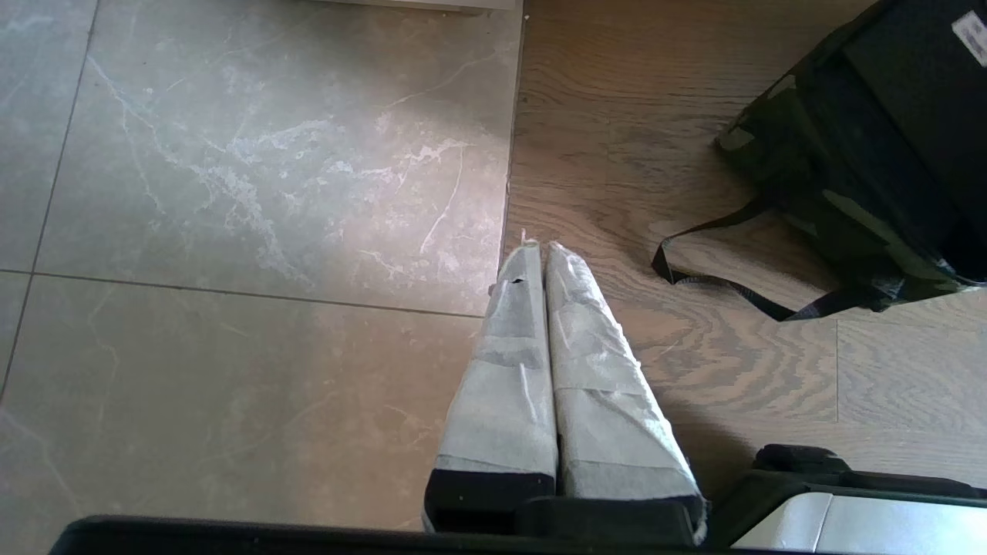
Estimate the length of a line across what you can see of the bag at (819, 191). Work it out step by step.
Physical size ≈ 30.7 cm
Opposite edges: (819, 45), (819, 316)
Apparent size = 316 - 45 = 271 px
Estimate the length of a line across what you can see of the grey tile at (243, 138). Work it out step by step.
Physical size ≈ 59.3 cm
Opposite edges: (74, 122), (506, 164)
Apparent size = √((506 - 74)² + (164 - 122)²) = 434 px
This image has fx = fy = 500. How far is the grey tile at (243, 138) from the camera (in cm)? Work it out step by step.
Distance from the camera = focal length × physical size / apparent size = 500 × 59.3 / 434 = 68.3 cm
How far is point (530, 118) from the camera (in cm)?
67.5
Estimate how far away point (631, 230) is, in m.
0.65
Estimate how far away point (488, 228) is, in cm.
64.9
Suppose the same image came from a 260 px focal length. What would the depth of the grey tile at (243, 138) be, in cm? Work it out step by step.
Distance from the camera = focal length × physical size / apparent size = 260 × 59.3 / 434 = 35.5 cm
